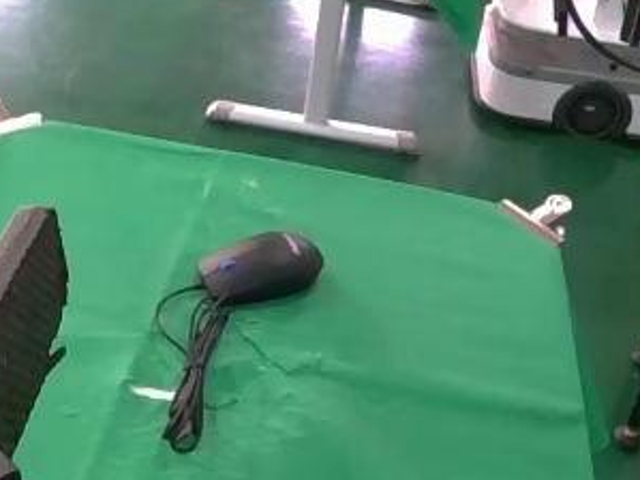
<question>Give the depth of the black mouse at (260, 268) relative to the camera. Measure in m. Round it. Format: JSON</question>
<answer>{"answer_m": 0.7}</answer>
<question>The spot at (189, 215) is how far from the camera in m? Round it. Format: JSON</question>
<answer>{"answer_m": 0.8}</answer>
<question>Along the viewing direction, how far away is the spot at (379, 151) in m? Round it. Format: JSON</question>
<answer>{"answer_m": 2.2}</answer>
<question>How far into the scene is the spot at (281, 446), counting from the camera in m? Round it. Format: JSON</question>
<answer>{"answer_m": 0.6}</answer>
